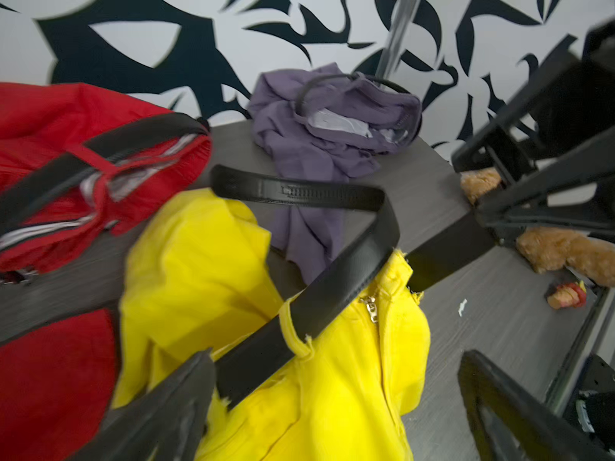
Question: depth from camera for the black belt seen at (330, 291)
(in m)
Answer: 0.21 m.

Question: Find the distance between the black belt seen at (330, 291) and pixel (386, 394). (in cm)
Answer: 9 cm.

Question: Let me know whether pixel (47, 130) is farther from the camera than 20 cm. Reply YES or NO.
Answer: YES.

